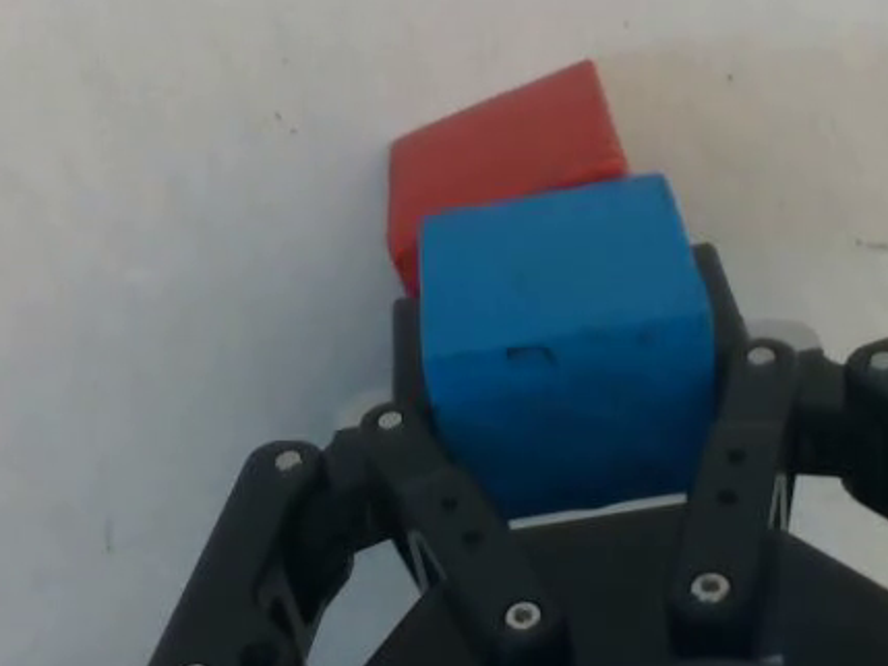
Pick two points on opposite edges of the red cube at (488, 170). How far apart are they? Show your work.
Real size ≈ 5.3 cm
Endpoints: (388, 228), (607, 102)
Size in the image = √((607 − 388)² + (228 − 102)²) = 253 px
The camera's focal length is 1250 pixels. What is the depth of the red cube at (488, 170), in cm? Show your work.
Distance from the camera = focal length × real size / size in the image = 1250 × 5.3 / 253 = 26.2 cm
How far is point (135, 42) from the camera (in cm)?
28.0
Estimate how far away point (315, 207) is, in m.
0.306
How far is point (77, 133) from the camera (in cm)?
29.4
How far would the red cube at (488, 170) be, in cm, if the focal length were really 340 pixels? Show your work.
Distance from the camera = focal length × real size / size in the image = 340 × 5.3 / 253 = 7.1 cm
